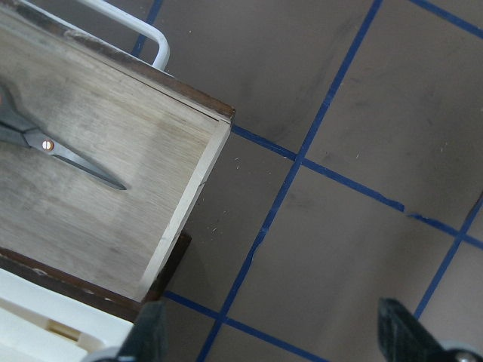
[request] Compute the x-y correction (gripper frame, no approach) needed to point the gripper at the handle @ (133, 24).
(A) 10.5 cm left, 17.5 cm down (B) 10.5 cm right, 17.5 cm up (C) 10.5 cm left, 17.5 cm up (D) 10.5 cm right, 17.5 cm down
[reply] C
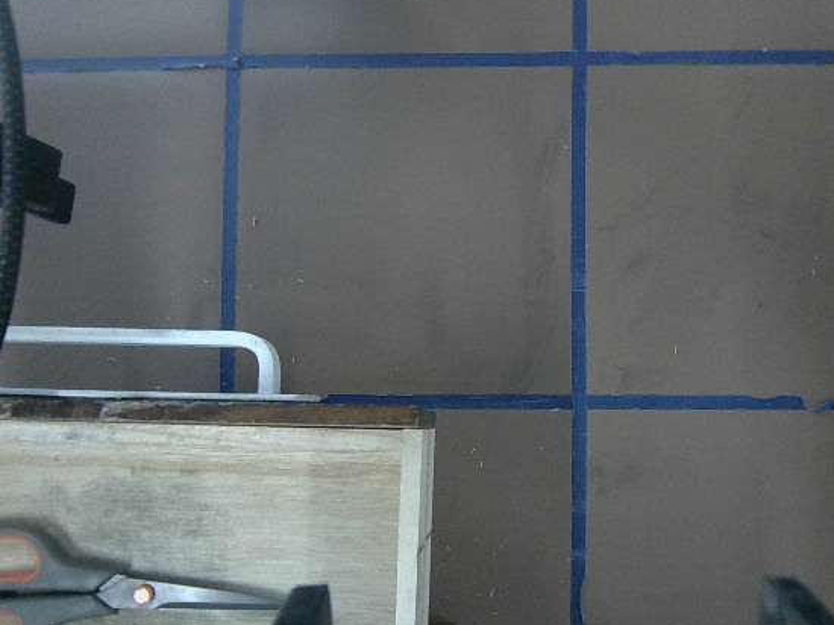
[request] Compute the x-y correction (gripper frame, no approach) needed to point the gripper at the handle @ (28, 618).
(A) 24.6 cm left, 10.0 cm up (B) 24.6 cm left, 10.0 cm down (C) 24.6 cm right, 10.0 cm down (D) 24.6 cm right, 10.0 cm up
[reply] B
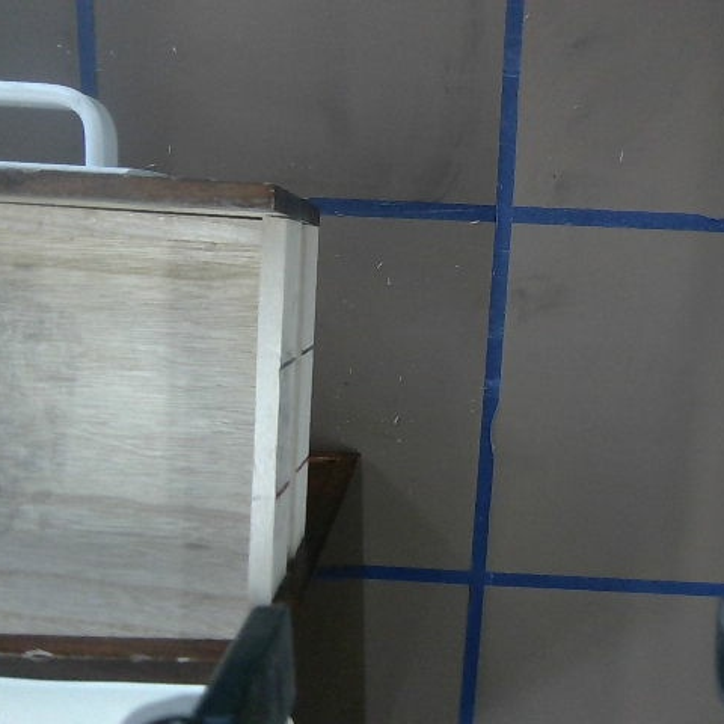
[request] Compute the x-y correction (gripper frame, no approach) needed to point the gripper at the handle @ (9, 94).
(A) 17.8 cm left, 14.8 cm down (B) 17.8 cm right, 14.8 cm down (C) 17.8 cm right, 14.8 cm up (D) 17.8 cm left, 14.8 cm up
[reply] D
